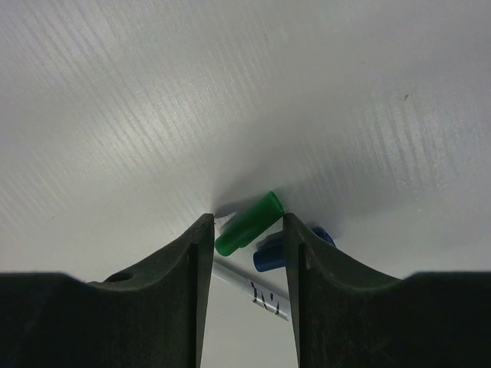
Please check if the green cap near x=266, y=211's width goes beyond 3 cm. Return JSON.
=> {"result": false}
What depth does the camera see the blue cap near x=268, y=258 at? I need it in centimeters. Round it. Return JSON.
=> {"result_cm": 15}
